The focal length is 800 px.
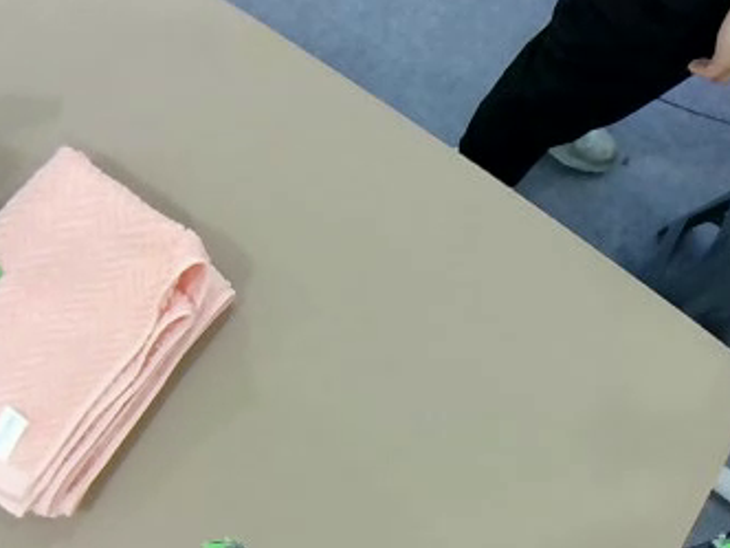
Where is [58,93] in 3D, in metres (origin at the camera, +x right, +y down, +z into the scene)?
(-0.306, -0.183, 0.742)

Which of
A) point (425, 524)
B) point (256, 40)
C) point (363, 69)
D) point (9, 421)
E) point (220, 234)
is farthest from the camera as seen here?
point (363, 69)

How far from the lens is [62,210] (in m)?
0.647

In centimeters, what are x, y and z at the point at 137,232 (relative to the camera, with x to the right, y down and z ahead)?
(-18.9, -3.7, 64.5)

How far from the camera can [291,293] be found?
700 mm

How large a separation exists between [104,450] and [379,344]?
252mm

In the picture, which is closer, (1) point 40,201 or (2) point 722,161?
(1) point 40,201

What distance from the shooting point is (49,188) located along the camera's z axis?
652 millimetres

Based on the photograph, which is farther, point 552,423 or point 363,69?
point 363,69

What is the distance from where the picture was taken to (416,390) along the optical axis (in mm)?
683

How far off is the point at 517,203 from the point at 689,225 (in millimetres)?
1063

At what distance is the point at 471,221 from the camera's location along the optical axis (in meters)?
0.737

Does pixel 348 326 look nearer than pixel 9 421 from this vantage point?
No

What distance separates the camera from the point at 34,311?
0.619 meters

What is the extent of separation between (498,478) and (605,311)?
19.1cm

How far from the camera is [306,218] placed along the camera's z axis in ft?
2.374

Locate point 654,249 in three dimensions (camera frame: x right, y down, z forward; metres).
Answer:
(0.652, -0.063, 1.721)

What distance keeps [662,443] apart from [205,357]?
0.422m

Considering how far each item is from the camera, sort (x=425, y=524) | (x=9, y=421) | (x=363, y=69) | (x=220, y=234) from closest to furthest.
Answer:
(x=9, y=421), (x=425, y=524), (x=220, y=234), (x=363, y=69)

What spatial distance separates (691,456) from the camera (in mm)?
686

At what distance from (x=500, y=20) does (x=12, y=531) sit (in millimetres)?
1628

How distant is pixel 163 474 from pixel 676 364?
1.575ft

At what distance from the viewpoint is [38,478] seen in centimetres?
57.4
